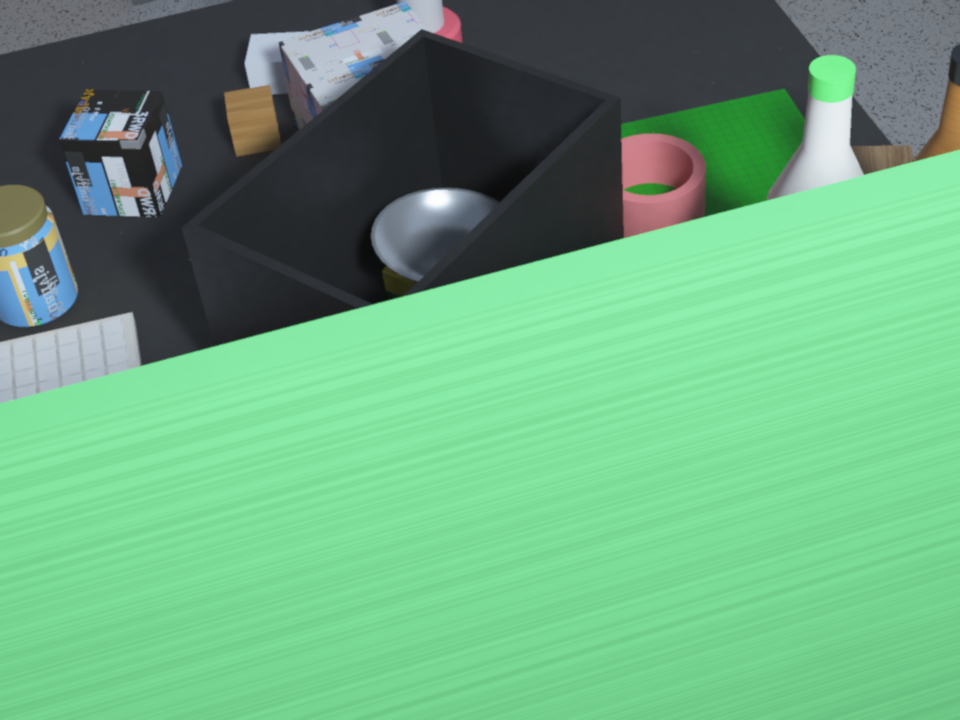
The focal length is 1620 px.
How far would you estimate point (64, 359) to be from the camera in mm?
1352

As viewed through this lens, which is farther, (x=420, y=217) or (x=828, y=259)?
(x=420, y=217)

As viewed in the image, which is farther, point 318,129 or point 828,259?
point 318,129

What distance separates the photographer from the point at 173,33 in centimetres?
171.7

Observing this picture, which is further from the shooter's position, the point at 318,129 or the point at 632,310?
the point at 318,129

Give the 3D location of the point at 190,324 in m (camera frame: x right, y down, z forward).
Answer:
(-0.249, -0.031, 1.395)

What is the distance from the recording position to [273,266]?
1.180m

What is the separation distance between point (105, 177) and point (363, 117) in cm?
27.8

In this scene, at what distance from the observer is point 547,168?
1.234 m

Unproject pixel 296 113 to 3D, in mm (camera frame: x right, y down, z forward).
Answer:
(-177, -238, 1562)

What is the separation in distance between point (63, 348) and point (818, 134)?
0.652m

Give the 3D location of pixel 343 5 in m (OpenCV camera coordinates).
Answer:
(-0.146, -0.378, 1.728)

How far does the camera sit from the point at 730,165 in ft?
4.878

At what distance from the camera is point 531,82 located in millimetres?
1329

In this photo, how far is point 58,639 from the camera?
738 mm

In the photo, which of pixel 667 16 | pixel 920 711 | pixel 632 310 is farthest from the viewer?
pixel 667 16

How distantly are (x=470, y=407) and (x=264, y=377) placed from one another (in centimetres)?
9.8

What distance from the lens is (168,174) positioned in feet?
4.979

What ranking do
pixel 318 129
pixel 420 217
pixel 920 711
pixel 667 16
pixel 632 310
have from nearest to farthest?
1. pixel 632 310
2. pixel 920 711
3. pixel 318 129
4. pixel 420 217
5. pixel 667 16

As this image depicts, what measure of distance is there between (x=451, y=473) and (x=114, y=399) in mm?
163

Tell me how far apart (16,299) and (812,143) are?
68.5cm

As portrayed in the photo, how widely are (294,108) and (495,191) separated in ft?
0.798

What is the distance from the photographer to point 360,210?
54.86 inches
